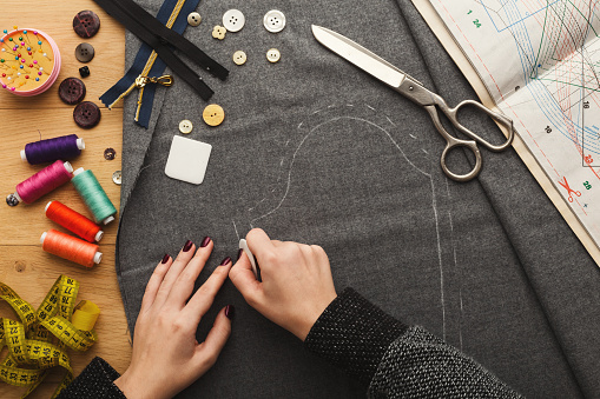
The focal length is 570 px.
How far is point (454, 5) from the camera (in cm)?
58.5
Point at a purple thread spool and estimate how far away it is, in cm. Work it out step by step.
Pixel: (53, 150)
Edges: (21, 155), (84, 143)
Apparent span = sqrt((84 - 21)**2 + (155 - 143)**2) = 64 px
Real span ~ 6.6 cm
Distance from the camera = focal length * real span / apparent span = 570 * 6.6 / 64 = 58.8 cm
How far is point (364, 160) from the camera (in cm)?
59.3
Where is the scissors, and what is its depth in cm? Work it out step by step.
Pixel: (419, 98)
Edges: (312, 25), (501, 150)
Apparent span = sqrt((501 - 312)**2 + (150 - 25)**2) = 227 px
Real span ~ 23.1 cm
Distance from the camera = focal length * real span / apparent span = 570 * 23.1 / 227 = 58.0 cm
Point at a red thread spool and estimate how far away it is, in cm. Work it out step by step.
Pixel: (71, 248)
Edges: (40, 238), (101, 259)
Apparent span = sqrt((101 - 40)**2 + (259 - 238)**2) = 65 px
Real span ~ 6.6 cm
Distance from the camera = focal length * real span / apparent span = 570 * 6.6 / 65 = 57.9 cm
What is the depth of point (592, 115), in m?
0.570
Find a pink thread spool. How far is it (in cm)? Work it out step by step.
Pixel: (44, 181)
Edges: (15, 198), (72, 166)
Apparent span = sqrt((72 - 15)**2 + (198 - 166)**2) = 65 px
Real span ~ 6.7 cm
Distance from the camera = focal length * real span / apparent span = 570 * 6.7 / 65 = 58.8 cm
